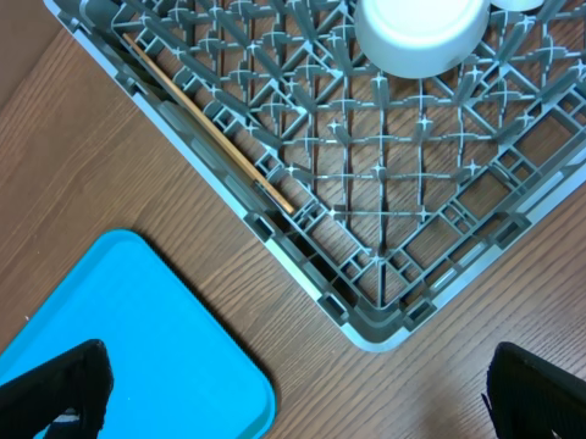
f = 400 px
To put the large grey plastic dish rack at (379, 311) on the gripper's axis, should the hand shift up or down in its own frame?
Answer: Down.
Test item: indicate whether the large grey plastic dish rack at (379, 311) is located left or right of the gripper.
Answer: right
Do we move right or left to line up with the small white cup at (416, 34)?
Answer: right
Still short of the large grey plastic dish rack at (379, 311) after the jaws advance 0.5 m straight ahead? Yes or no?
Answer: No.
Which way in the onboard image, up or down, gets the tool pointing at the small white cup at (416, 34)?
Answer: up
